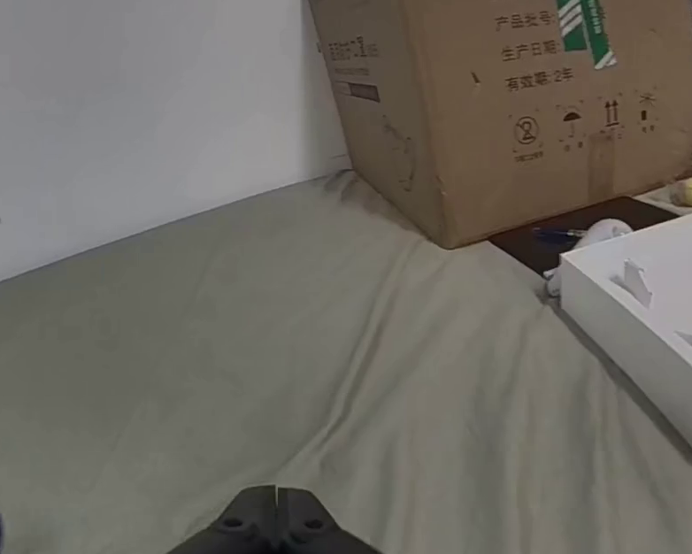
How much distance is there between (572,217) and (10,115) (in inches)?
48.64

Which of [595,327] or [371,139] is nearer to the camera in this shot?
[595,327]

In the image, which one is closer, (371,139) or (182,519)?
(182,519)

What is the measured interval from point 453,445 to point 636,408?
0.16 meters

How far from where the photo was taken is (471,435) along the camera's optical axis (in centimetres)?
39.2

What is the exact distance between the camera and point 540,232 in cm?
69.2

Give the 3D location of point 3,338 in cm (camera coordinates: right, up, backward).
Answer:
(-61.7, -11.3, -76.5)

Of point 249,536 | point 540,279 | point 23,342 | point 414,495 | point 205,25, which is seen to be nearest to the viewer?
point 249,536

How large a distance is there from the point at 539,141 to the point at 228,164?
2.537 feet

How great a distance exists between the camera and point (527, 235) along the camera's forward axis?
27.51 inches

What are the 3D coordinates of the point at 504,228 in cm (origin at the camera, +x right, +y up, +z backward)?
(23.7, 7.1, -72.9)

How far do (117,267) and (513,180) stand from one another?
0.76 m

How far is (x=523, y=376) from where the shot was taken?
0.44 m

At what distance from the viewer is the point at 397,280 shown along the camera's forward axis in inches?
25.82

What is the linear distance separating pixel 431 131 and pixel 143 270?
58.8 cm

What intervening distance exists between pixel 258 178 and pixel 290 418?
0.88 m

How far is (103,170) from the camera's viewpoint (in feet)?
3.70

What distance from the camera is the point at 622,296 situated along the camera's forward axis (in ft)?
1.36

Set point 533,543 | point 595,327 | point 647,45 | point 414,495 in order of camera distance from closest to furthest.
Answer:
point 533,543 < point 414,495 < point 595,327 < point 647,45

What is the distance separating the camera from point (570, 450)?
1.156ft

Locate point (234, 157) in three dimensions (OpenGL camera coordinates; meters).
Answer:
(-0.271, 0.295, -1.199)

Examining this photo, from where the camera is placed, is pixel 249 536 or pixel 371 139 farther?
pixel 371 139

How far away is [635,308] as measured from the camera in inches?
15.45
